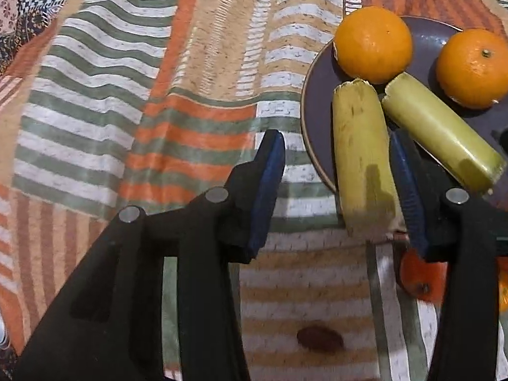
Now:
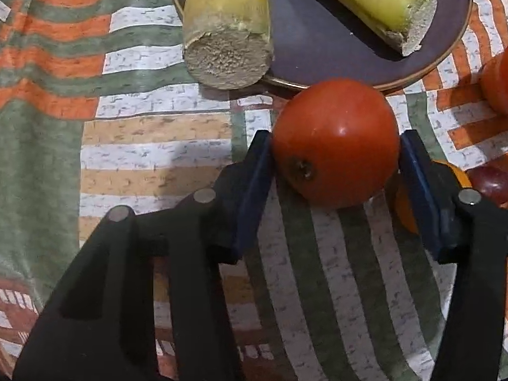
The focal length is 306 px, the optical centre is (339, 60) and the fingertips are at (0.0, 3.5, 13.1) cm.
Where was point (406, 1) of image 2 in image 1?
[488, 169]
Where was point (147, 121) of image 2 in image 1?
[303, 255]
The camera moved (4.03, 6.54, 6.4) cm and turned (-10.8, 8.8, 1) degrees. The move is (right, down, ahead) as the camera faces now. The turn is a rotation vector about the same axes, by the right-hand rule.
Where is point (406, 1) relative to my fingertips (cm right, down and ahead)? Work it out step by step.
Same point in image 1: (488, 169)
Lens distortion: too large to triangulate
Depth by eye ≈ 14.3 cm
Right of the camera ≈ 3.2 cm
Down from the camera ≈ -2.9 cm
From the fingertips = (right, down, depth) - fingertips = (3.2, -2.9, 14.3) - (0.0, 3.5, 13.1) = (3.2, -6.4, 1.2) cm
Would the fingertips close on that exact spot? no
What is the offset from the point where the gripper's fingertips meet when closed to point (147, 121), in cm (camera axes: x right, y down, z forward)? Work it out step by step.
Same point in image 1: (303, 255)
Lens distortion: too large to triangulate
Depth by eye ≈ 12.0 cm
Right of the camera ≈ -9.0 cm
Down from the camera ≈ 2.9 cm
From the fingertips = (right, down, depth) - fingertips = (-9.0, 2.9, 12.0) - (0.0, 3.5, 13.1) = (-9.0, -0.6, -1.1) cm
Would the fingertips close on that exact spot? no
